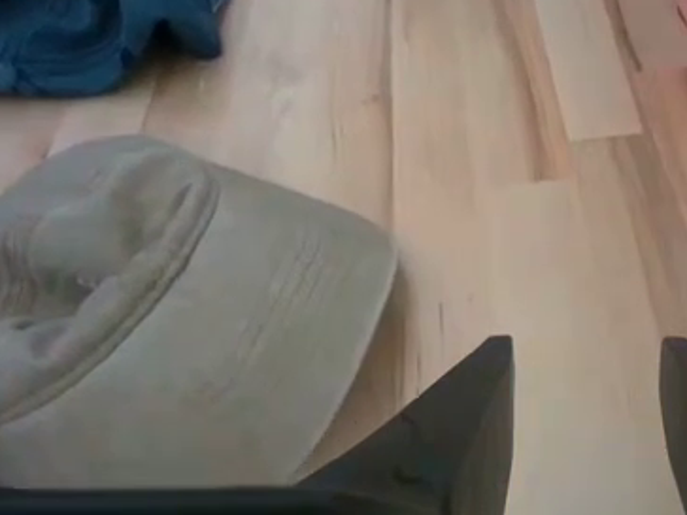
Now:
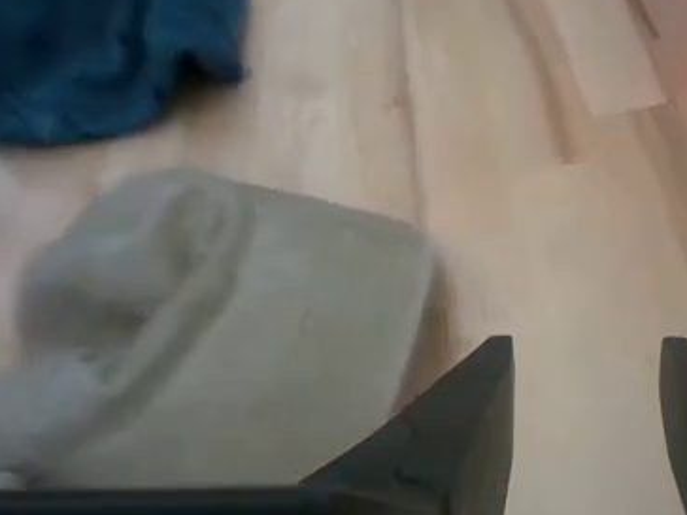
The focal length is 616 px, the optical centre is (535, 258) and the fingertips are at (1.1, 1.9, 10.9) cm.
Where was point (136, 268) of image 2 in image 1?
[84, 237]
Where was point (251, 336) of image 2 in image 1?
[201, 320]
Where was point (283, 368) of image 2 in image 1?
[231, 355]
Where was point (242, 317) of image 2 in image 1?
[193, 299]
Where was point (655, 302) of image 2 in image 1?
[612, 323]
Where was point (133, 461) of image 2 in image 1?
[58, 442]
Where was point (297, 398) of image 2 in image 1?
[243, 389]
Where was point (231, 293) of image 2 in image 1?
[183, 272]
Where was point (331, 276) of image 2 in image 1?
[290, 266]
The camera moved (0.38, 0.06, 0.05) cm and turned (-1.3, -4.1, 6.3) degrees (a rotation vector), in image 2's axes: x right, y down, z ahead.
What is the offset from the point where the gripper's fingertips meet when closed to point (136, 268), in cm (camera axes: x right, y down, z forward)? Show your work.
In image 1: (84, 237)
Lens distortion: small, but the shift is too small to rely on once the turn is undone
Depth by eye ≈ 25.1 cm
Right of the camera = (x - centre x) × depth / focal length = (136 - 535) × 25.1 / 616 = -16.3 cm
Down from the camera = (y - centre y) × depth / focal length = (268 - 258) × 25.1 / 616 = 0.4 cm
From the fingertips = (right, down, depth) - fingertips = (-16.3, 0.4, 25.1) - (1.1, 1.9, 10.9) = (-17.4, -1.5, 14.2) cm
Between the fingers? no
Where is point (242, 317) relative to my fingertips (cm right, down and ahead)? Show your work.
In image 1: (193, 299)
Lens distortion: small, but the shift is too small to rely on once the turn is undone
Depth by eye ≈ 22.6 cm
Right of the camera = (x - centre x) × depth / focal length = (242 - 535) × 22.6 / 616 = -10.7 cm
Down from the camera = (y - centre y) × depth / focal length = (317 - 258) × 22.6 / 616 = 2.2 cm
From the fingertips = (right, down, depth) - fingertips = (-10.7, 2.2, 22.6) - (1.1, 1.9, 10.9) = (-11.8, 0.3, 11.7) cm
Between the fingers? no
